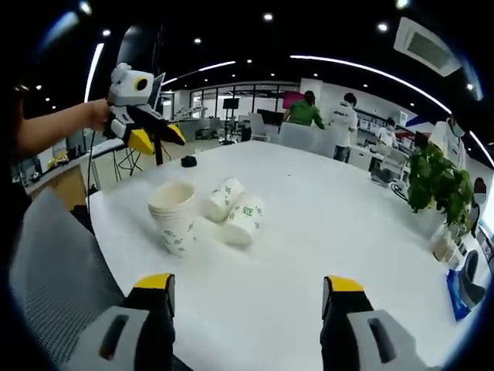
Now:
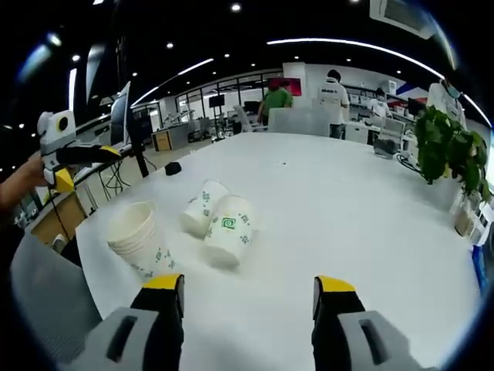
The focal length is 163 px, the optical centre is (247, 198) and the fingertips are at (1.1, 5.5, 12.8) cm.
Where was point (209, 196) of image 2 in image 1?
[230, 190]
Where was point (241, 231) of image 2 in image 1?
[256, 219]
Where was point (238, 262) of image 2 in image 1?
[251, 242]
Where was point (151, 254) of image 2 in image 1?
[185, 225]
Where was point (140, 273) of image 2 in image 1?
[169, 240]
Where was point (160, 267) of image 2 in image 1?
[189, 236]
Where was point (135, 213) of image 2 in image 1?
[180, 188]
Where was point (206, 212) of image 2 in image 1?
[227, 202]
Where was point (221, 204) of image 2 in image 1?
[242, 197]
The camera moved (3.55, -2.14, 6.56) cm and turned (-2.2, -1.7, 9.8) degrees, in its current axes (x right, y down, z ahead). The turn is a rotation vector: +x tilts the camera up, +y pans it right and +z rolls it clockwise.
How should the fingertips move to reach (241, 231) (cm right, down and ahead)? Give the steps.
Same point in image 1: (256, 219)
Lens distortion: small
Without the rotation = (256, 219) rotated by (2.2, 1.7, -9.8) degrees = (264, 210)
Parallax in x = 264 − 241 = 23 px
Pixels from centre = 264 − 247 = 17 px
Depth = (focal length × move right − pixels from centre × move ahead) / parallax = (163 × 3.55 − 17 × 6.56) / 23 = (578.65 − 111.52) / 23 = 467.13 / 23 = 20.3 cm
Right of the camera = (x − centre x) × depth / focal length = (241 − 247) × 20.3 / 163 = -0.7 cm
Down from the camera = (y − centre y) × depth / focal length = (231 − 198) × 20.3 / 163 = 4.1 cm
From the fingertips = (right, down, depth) − fingertips = (-0.7, 4.1, 20.3) − (1.1, 5.5, 12.8) = (-1.8, -1.4, 7.5) cm
Is that point where the fingertips would close? no
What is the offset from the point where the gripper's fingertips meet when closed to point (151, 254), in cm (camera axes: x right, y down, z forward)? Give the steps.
Same point in image 1: (185, 225)
Lens distortion: too large to triangulate
Estimated depth ≈ 15.3 cm
Right of the camera ≈ -10.8 cm
Down from the camera ≈ 6.3 cm
From the fingertips = (right, down, depth) − fingertips = (-10.8, 6.3, 15.3) − (1.1, 5.5, 12.8) = (-11.9, 0.8, 2.5) cm
Is that point where the fingertips would close? no
